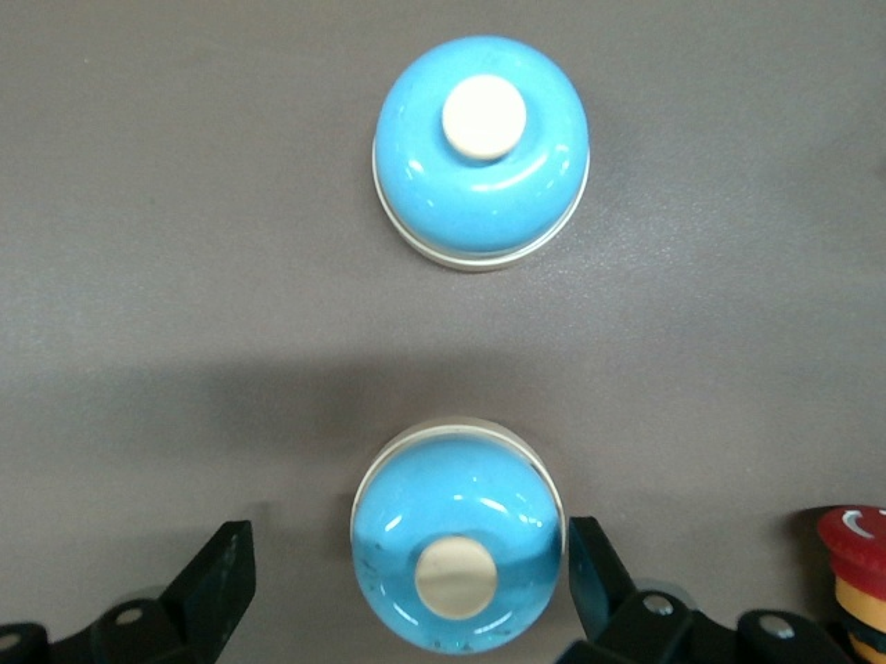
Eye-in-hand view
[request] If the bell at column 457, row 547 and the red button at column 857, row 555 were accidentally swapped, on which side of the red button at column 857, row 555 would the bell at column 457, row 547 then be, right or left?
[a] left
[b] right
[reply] [b] right
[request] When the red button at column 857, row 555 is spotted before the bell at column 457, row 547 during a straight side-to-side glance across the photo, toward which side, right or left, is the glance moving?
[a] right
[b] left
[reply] [b] left
